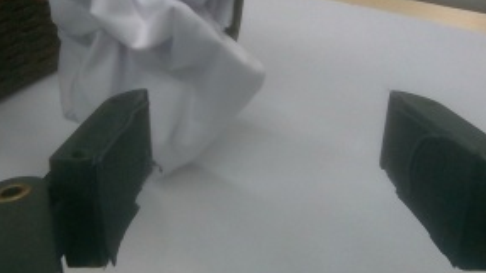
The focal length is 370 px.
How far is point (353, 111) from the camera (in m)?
0.322
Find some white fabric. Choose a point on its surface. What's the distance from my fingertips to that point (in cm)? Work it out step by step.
Where the fingertips would meet: at (262, 109), depth ≈ 11.2 cm
White fabric: at (144, 41), depth ≈ 19.8 cm
Ahead = object depth − fingertip depth = 19.8 − 11.2 = 8.6 cm
Right of the fingertips ≈ -5.6 cm
Down from the fingertips ≈ -3.1 cm
Straight-line distance = √(ahead² + right² + down²) = √(8.6² + (-5.6)² + (-3.1)²) = 10.7 cm
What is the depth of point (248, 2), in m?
0.524
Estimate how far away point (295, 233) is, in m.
0.233
